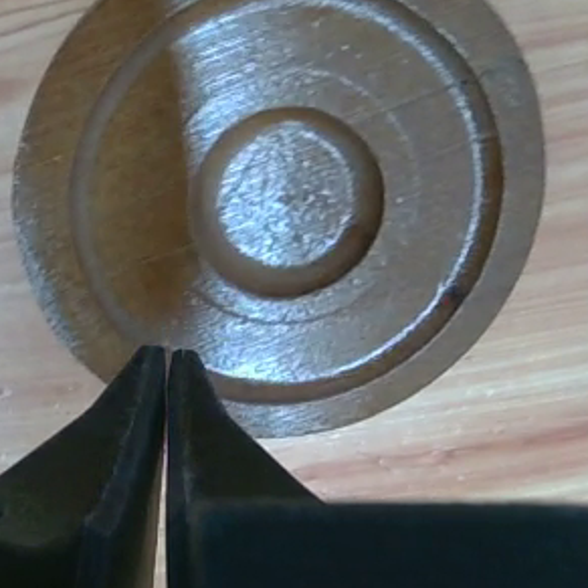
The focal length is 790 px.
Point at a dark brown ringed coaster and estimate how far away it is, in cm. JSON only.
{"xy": [279, 166], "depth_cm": 16.2}
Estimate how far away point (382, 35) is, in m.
0.154
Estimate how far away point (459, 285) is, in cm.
17.1
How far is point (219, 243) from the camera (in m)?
0.166
